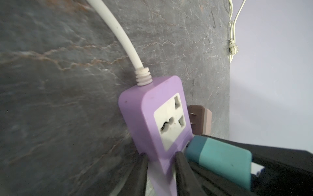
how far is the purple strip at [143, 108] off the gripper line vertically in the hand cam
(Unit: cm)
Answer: up: 4.9
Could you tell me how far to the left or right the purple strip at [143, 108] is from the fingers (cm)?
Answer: left: 0.9
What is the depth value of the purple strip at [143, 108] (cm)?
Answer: 7.0
